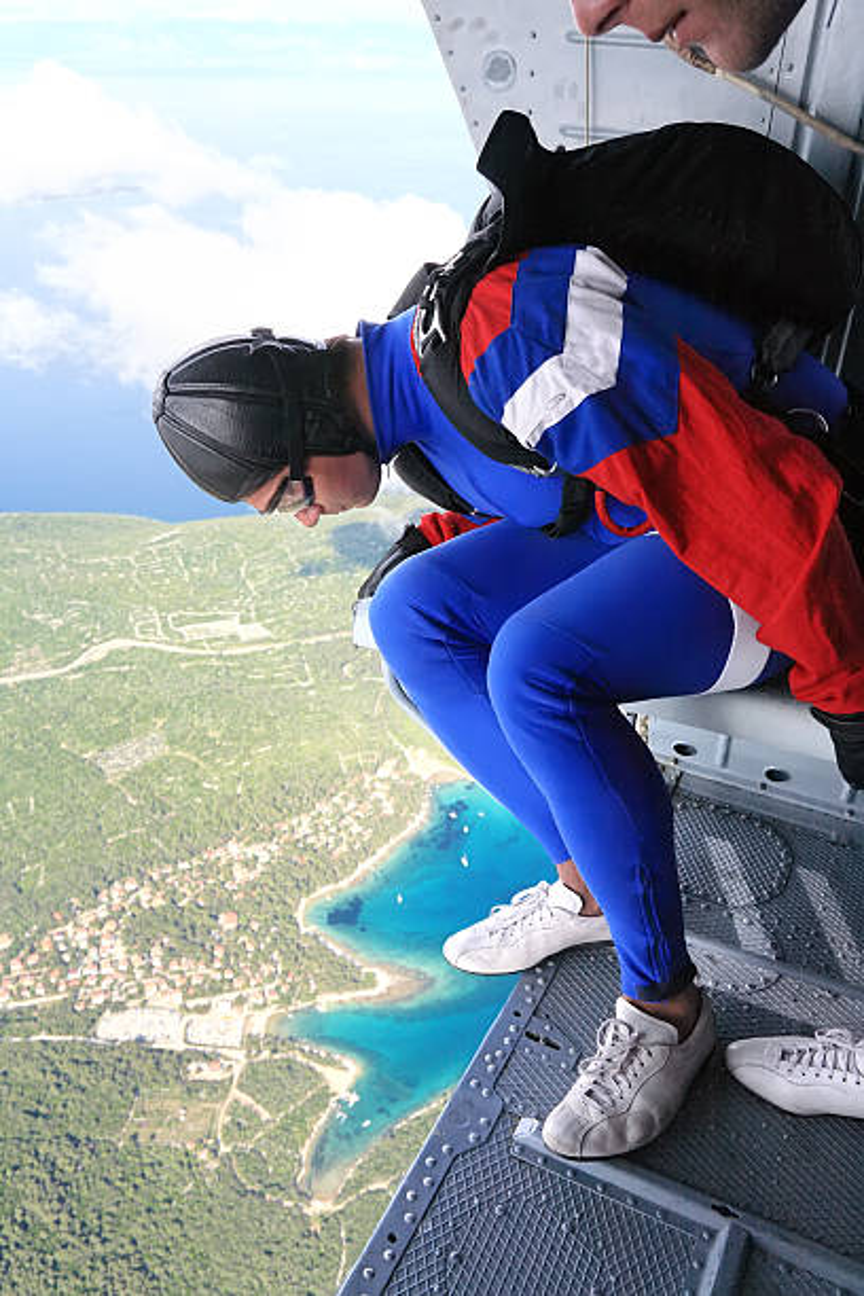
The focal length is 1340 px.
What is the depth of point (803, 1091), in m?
1.754
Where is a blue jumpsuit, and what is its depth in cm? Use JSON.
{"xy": [564, 632], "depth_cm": 152.2}
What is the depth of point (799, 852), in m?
2.298
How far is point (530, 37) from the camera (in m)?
2.070
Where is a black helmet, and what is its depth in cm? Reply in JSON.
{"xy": [253, 411], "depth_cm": 157.2}
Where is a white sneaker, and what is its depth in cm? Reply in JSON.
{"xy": [630, 1085], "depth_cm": 167.9}
